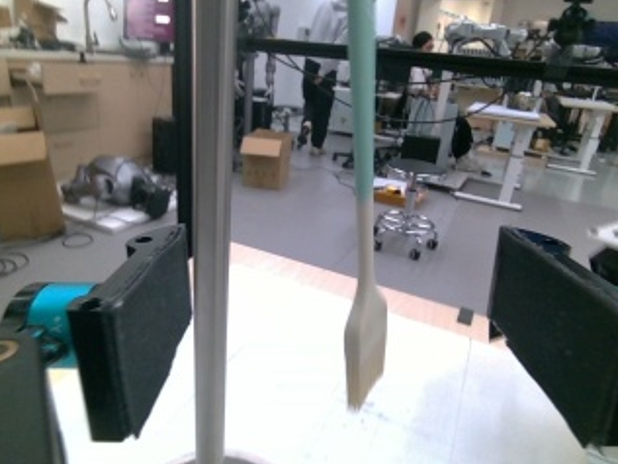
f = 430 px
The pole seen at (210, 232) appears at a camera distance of 0.20m.
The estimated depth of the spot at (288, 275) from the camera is 0.71m.
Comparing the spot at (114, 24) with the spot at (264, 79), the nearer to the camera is the spot at (114, 24).
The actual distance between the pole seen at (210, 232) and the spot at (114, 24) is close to 3.46m.
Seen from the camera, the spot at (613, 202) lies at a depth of 3.62m.
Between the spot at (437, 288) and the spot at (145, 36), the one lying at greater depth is the spot at (145, 36).
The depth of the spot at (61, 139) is 2.55m.
